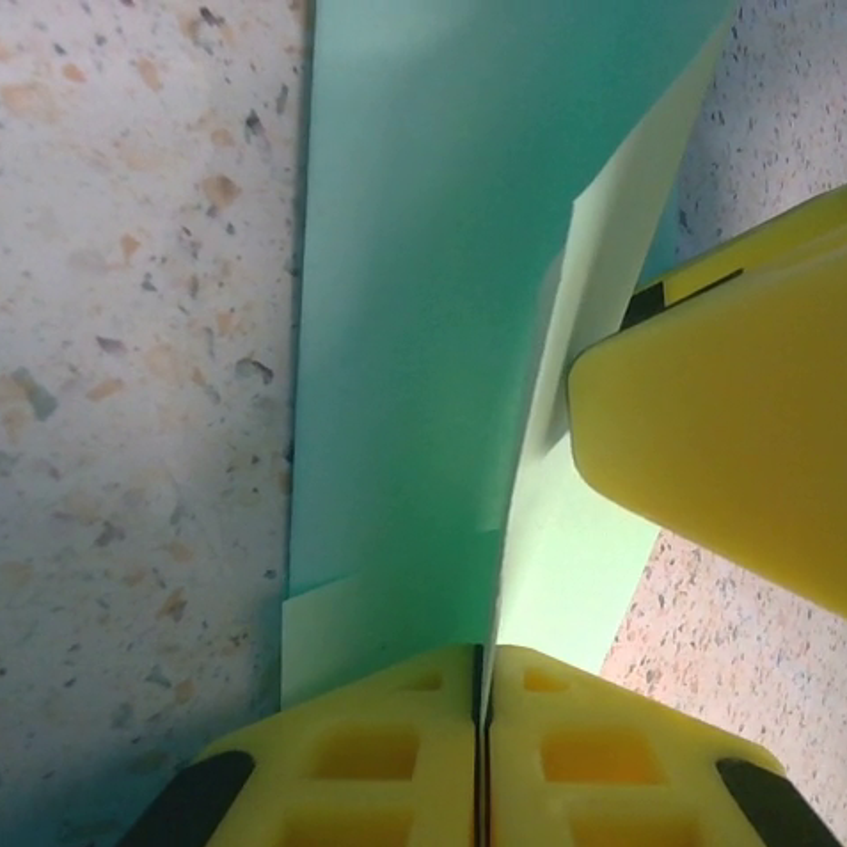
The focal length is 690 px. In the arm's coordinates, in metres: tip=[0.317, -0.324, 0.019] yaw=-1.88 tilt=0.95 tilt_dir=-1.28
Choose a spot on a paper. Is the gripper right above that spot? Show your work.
Paper: pixel (467, 116)
Where the gripper would land: (437, 664)
Error right in the image ≈ 0.004 m
Error up in the image ≈ 0.080 m
Image right, in the arm's axes = (cos(yaw), sin(yaw)) = (cos(-1.88), sin(-1.88)) = (-0.304, -0.953)
Image up, in the arm's axes = (-sin(yaw), cos(yaw)) = (0.953, -0.304)
Move = error right * image right + error up * image up = 0.004 * (-0.304, -0.953) + 0.080 * (0.953, -0.304) = (0.075, -0.028) m
Goal = tip + move = (0.317, -0.324) + (0.075, -0.028) = (0.392, -0.352) m
Length of the move = sqrt(0.075^2 + (-0.028)^2) = 0.080 m
Lined up (within 0.02 m)? 0.080 >= 0.02, so no
